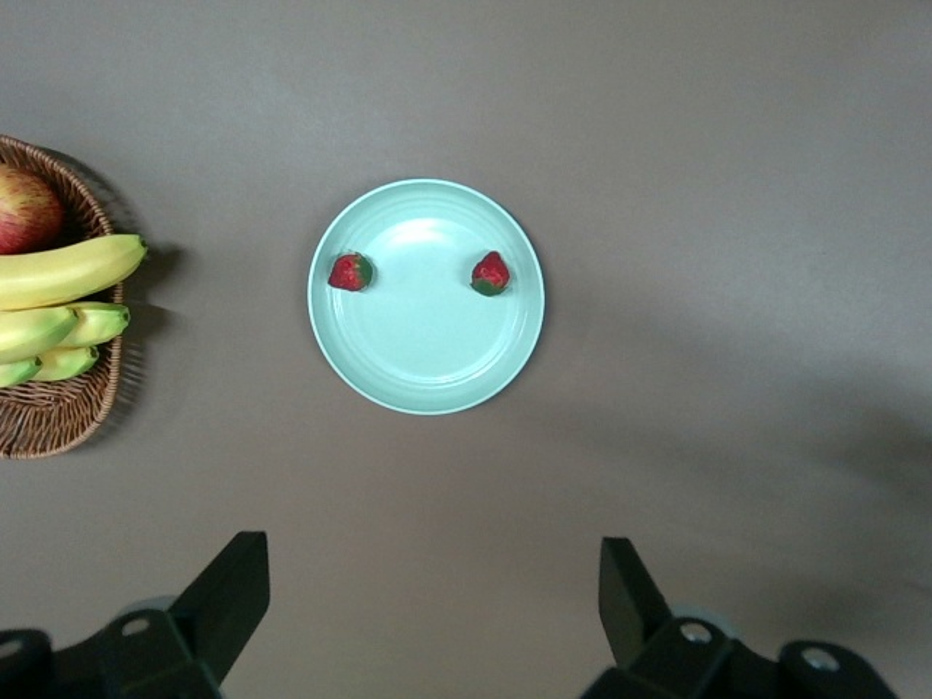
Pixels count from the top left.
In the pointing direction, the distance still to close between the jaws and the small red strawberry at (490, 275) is 12.0 inches.
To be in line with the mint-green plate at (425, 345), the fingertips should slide 1.2 inches left.
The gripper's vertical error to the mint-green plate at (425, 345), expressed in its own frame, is 1.6 inches up.
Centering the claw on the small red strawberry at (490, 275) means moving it 1.0 inches right and 4.0 inches up.
